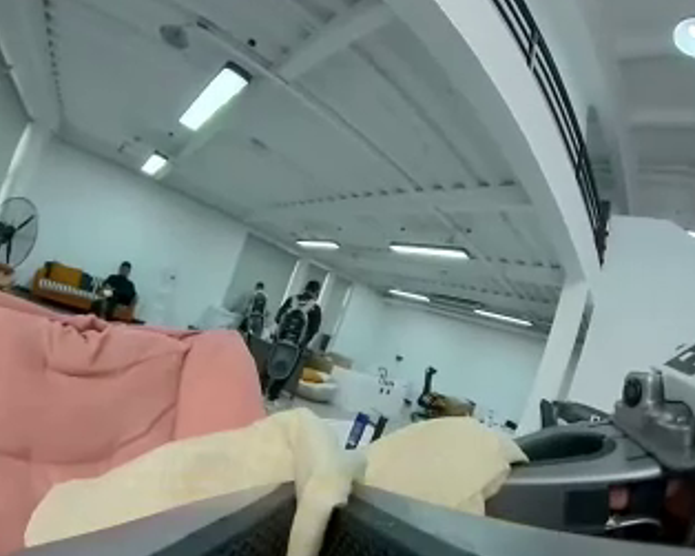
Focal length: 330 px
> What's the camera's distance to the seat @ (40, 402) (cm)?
~32.8 cm
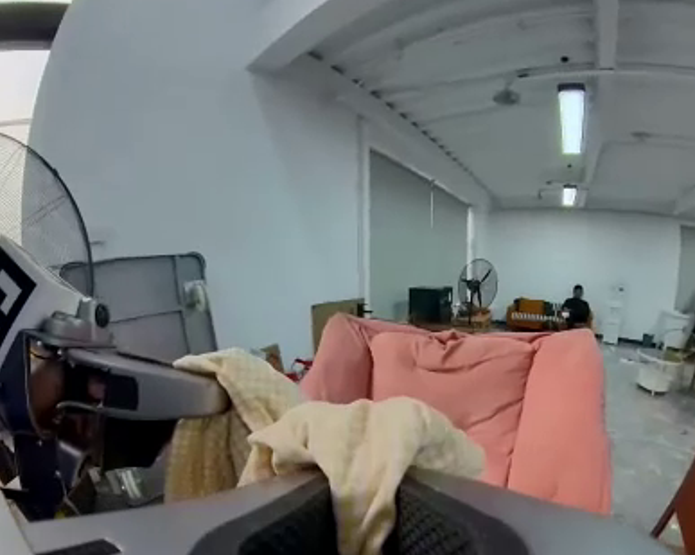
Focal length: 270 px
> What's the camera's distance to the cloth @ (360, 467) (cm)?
~8.1 cm
